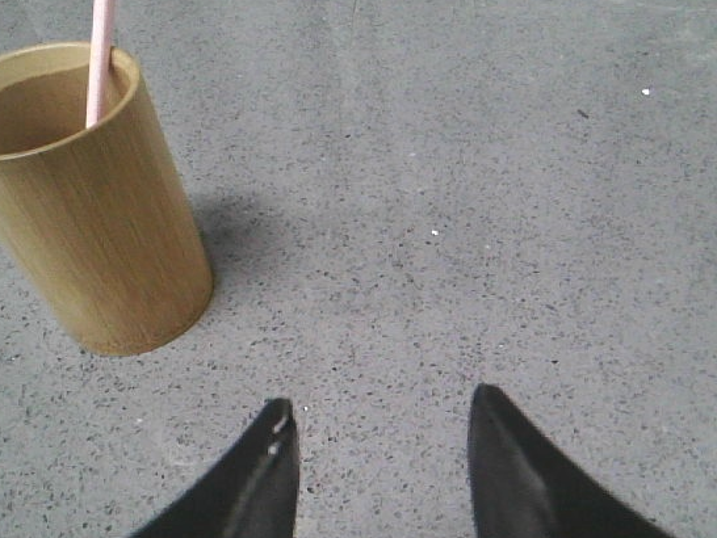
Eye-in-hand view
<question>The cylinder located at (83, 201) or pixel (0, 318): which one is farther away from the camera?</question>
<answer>Pixel (0, 318).</answer>
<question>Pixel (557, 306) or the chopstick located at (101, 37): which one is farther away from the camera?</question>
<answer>Pixel (557, 306).</answer>
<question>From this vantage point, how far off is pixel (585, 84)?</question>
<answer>The depth is 46.4 centimetres.</answer>
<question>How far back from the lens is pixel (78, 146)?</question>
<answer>About 24.0 centimetres.</answer>
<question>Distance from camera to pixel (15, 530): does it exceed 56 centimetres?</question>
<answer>nope</answer>
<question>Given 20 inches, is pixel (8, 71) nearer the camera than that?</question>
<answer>yep</answer>
